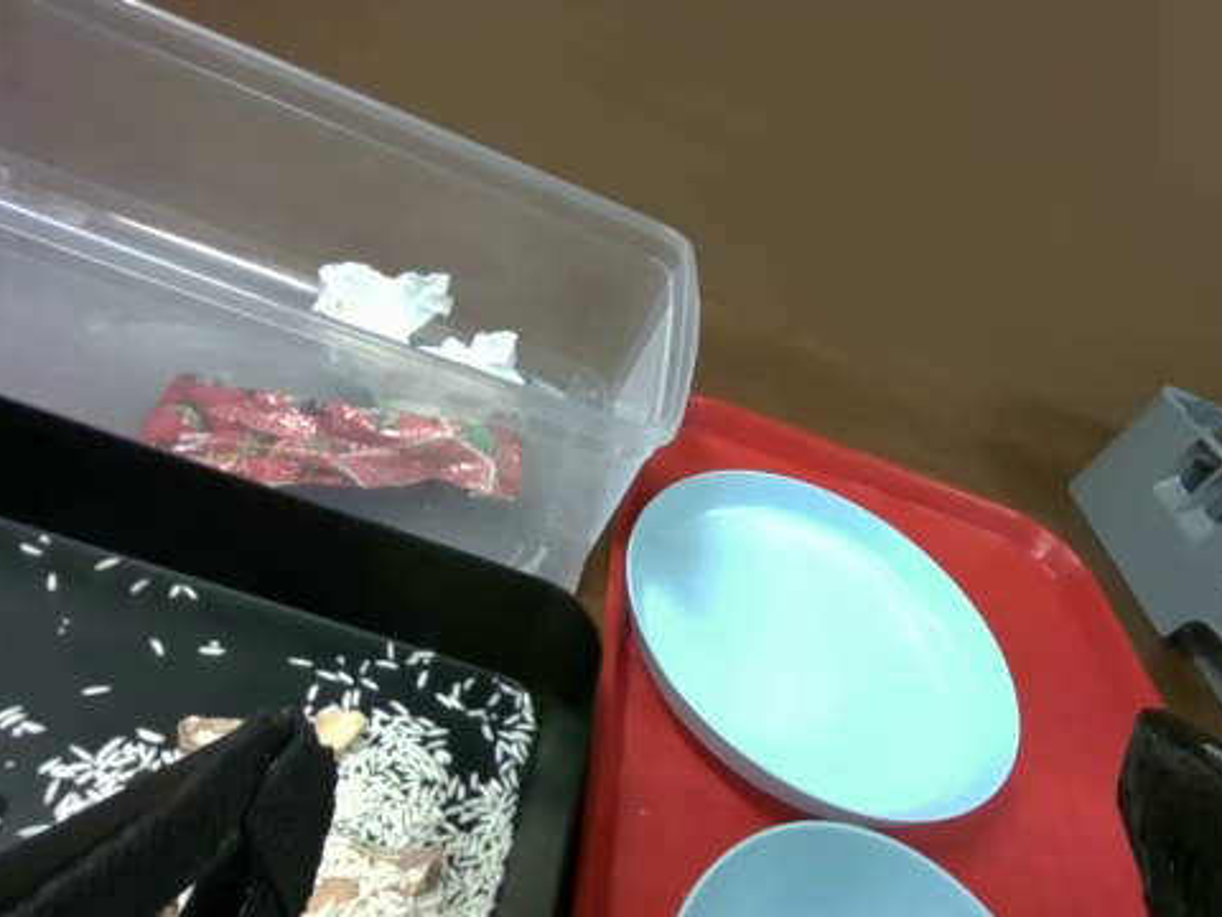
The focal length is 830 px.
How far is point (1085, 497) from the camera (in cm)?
61.3
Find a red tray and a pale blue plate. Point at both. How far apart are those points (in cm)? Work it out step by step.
Red tray: pixel (1034, 852), depth ≈ 32.7 cm
Pale blue plate: pixel (823, 658), depth ≈ 36.1 cm
Offset in the image plane ≈ 10.7 cm
Depth offset = 36.1 - 32.7 = 3.4 cm
Straight-line distance = √(offset in the image plane² + depth offset²) = √(10.7² + 3.4²) = 11.2 cm
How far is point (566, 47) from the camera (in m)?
0.508
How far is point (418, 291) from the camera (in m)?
0.343
